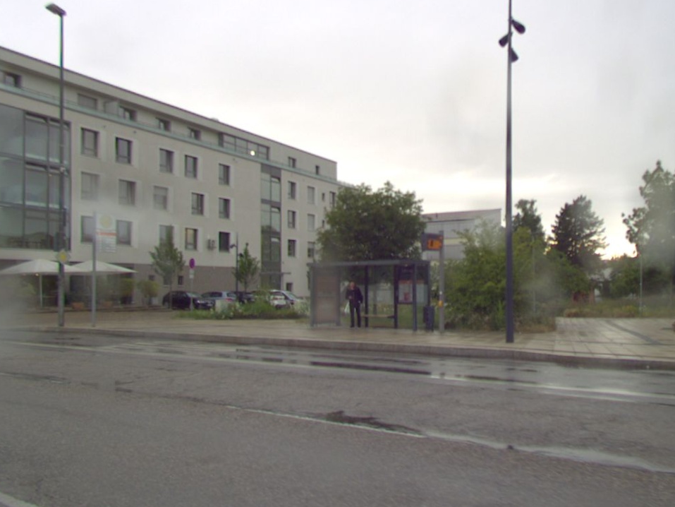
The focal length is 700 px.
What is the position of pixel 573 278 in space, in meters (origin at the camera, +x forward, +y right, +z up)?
(31.45, 10.82, -1.12)

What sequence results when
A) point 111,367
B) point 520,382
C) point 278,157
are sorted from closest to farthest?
point 520,382 → point 111,367 → point 278,157

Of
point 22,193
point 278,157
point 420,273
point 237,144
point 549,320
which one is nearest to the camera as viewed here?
point 420,273

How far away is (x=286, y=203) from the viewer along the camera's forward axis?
245ft

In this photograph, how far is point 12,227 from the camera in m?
49.3

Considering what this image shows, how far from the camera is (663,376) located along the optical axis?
1071cm

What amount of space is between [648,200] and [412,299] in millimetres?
22561

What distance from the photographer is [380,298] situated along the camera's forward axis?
26923mm

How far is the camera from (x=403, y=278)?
85.3ft

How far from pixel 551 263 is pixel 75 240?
109 ft

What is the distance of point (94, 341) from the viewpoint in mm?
22589

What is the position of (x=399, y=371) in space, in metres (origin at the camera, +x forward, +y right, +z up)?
(11.75, 1.05, -1.93)

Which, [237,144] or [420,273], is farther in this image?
[237,144]

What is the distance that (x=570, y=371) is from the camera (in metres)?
11.9

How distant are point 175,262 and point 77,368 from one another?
38.2m

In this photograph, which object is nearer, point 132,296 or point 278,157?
point 132,296

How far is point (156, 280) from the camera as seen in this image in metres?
52.0

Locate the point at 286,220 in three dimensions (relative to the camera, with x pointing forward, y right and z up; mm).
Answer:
(74940, -5254, 3338)

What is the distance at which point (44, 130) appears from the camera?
48397 mm

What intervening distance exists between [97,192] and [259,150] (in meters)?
23.4

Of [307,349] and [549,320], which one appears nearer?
[307,349]

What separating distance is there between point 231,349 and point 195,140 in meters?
50.7

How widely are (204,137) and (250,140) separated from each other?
6.20 m
